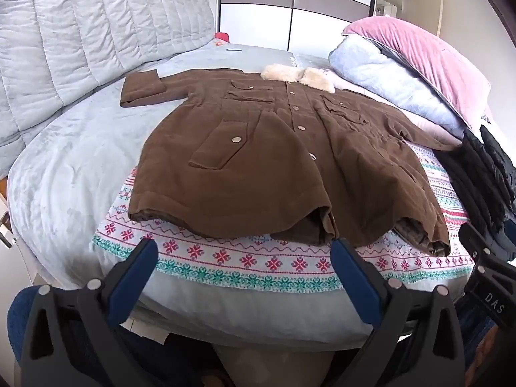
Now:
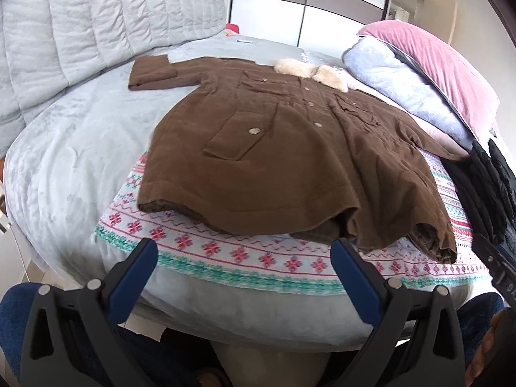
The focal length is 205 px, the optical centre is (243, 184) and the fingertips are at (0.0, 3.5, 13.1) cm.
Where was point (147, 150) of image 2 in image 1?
[137, 164]
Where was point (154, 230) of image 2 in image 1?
[144, 236]
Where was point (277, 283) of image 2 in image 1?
[258, 282]
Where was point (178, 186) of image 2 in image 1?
[163, 196]
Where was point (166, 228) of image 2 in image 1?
[155, 235]
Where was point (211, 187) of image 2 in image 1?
[193, 195]
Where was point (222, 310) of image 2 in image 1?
[208, 309]
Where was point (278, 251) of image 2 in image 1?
[259, 252]
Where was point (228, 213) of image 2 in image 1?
[209, 218]
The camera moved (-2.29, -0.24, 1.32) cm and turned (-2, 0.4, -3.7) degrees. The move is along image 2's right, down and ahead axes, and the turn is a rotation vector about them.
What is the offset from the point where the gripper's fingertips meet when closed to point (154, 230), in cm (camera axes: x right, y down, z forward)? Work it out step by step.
In image 1: (144, 236)
Lens distortion: too large to triangulate
Estimated depth ≈ 18.5 cm
Right of the camera ≈ -8.8 cm
Down from the camera ≈ 4.5 cm
From the fingertips = (right, down, depth) - fingertips = (-8.8, 4.5, 18.5) - (0.0, 3.5, 13.1) = (-8.8, 1.0, 5.4) cm
Between the fingers? no
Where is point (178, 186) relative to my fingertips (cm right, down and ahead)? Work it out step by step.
In image 1: (163, 196)
Lens distortion: too large to triangulate
Estimated depth ≈ 19.8 cm
Right of the camera ≈ -6.5 cm
Down from the camera ≈ 0.2 cm
From the fingertips = (right, down, depth) - fingertips = (-6.5, 0.2, 19.8) - (0.0, 3.5, 13.1) = (-6.5, -3.3, 6.7) cm
Between the fingers? no
